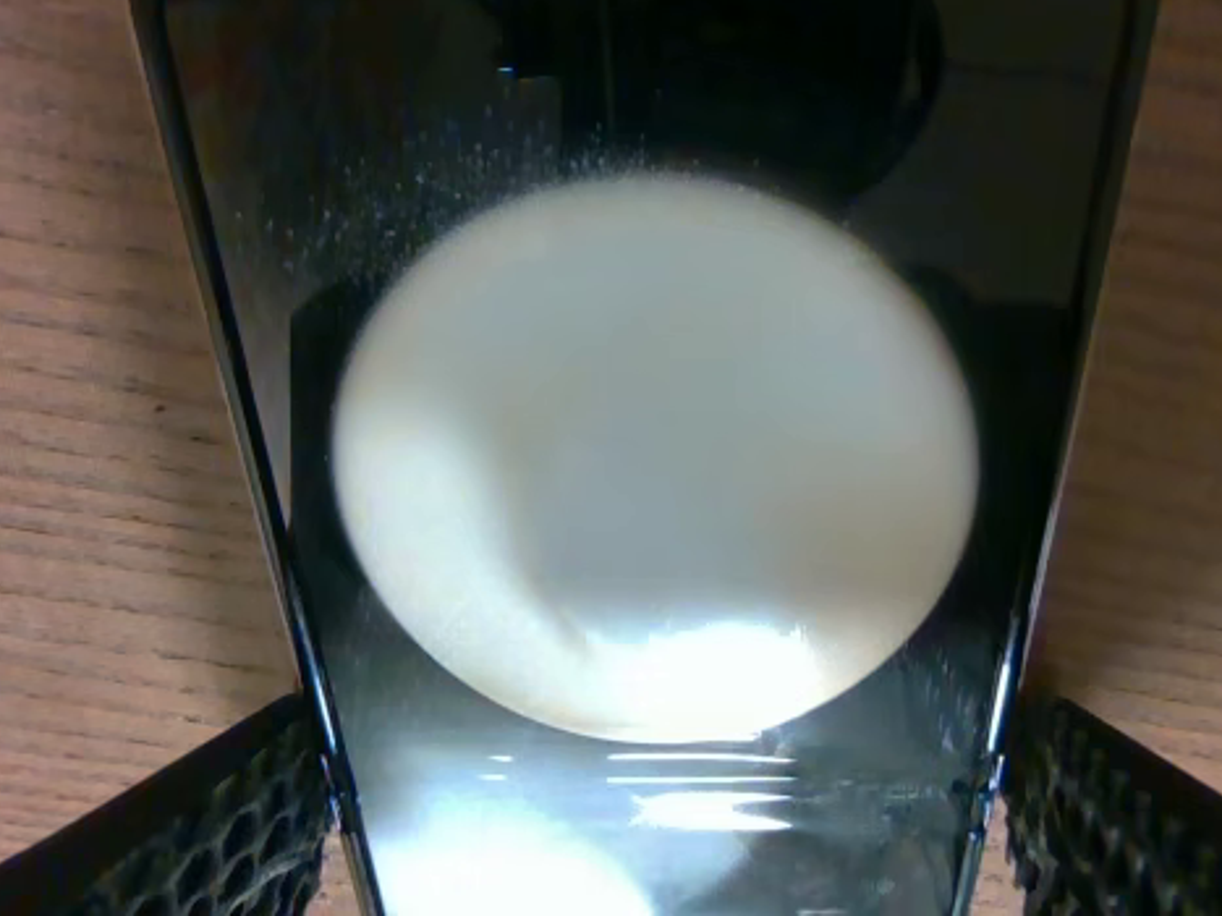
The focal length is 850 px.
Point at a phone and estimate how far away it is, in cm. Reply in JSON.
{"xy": [911, 100], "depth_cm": 6.2}
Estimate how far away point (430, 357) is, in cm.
6.9
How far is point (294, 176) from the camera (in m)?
0.07
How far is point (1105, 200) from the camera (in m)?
0.07
